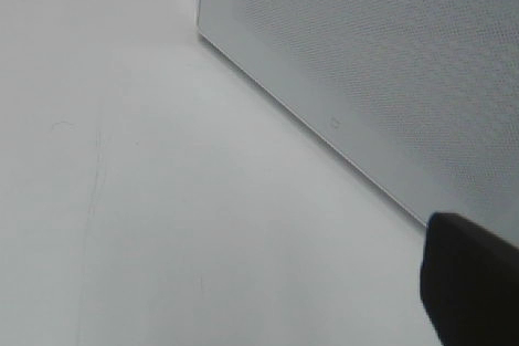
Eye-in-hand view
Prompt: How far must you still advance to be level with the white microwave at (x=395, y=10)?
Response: 25.8 centimeters.

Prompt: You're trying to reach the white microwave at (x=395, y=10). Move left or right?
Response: Right.

